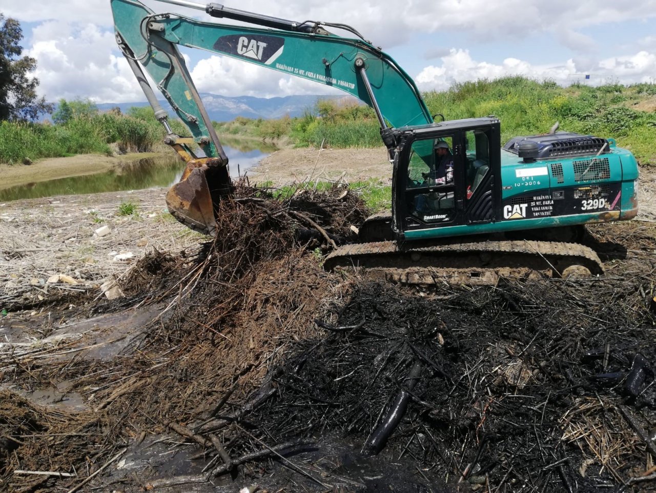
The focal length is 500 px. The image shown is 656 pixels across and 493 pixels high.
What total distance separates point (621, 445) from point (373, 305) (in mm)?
2429

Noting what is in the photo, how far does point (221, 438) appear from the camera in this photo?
400 cm

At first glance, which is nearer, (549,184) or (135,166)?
(549,184)

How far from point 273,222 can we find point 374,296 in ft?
6.51

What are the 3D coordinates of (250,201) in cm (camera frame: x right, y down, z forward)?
(-102, -59, 651)

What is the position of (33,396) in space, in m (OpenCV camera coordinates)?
(-2.95, 1.50, 4.98)

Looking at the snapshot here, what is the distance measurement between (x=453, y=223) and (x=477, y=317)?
146 cm

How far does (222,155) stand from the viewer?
6.28m

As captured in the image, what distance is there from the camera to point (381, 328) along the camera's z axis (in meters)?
4.81

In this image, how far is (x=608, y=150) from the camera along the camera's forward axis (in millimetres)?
5871

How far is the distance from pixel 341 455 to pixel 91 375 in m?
2.89

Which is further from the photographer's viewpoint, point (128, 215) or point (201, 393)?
point (128, 215)

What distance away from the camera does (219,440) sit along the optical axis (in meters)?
3.94

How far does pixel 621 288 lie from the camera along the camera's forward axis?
16.7 ft

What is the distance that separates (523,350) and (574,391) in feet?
1.68

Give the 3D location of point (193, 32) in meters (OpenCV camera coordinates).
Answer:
(-1.63, -2.60, 6.04)

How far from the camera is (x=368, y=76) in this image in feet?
19.9

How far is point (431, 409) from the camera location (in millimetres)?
3875

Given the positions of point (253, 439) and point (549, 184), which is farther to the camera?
point (549, 184)

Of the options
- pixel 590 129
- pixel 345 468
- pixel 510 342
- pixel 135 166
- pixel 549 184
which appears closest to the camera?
pixel 345 468

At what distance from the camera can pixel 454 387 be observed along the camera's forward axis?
13.1 ft

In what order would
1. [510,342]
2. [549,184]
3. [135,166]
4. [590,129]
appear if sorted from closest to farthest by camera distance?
[510,342]
[549,184]
[590,129]
[135,166]

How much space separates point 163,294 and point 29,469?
2929mm
